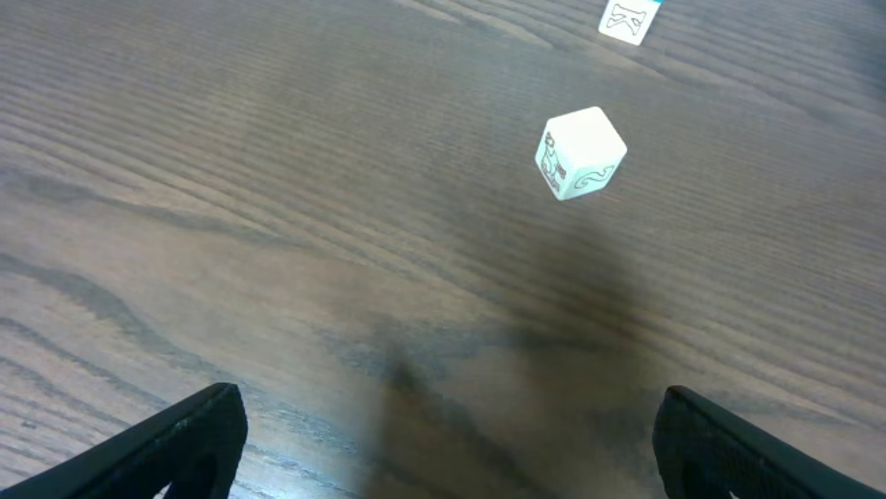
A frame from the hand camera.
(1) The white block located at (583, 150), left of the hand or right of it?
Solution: Right
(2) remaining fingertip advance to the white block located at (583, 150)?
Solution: Approx. 136 millimeters
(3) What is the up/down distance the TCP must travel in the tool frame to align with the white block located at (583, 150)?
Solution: Up 22 millimeters
